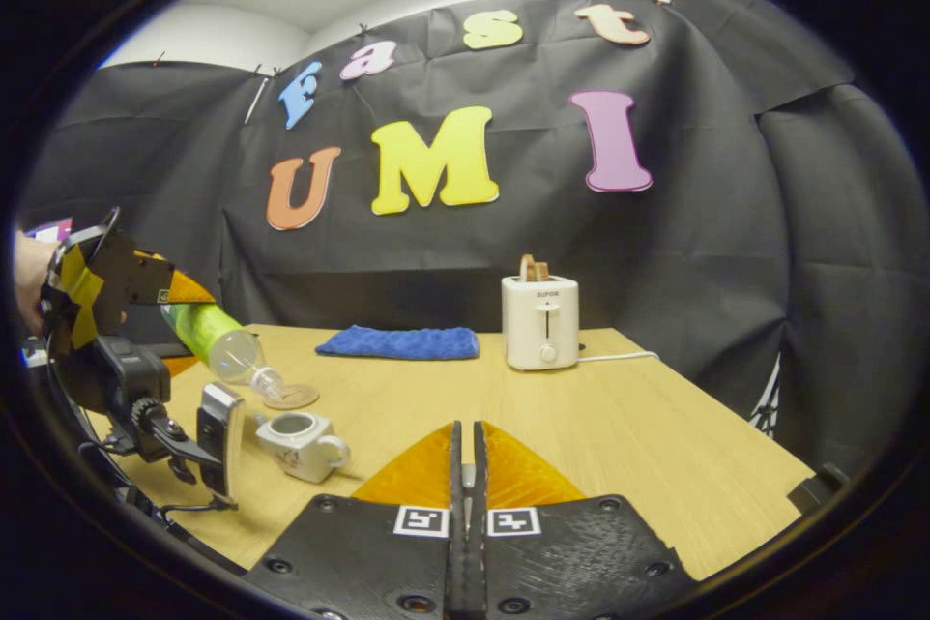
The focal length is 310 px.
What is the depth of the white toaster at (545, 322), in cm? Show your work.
Real size: about 13.0 cm
Endpoints: (502, 323), (578, 322)
Size in the image = sqrt((578 - 502)^2 + (323 - 322)^2) = 76 px
Depth = focal length * real size / size in the image = 310 * 13.0 / 76 = 53.0 cm
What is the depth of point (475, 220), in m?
0.736
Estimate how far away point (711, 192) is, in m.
0.531
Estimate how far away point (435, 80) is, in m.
0.741
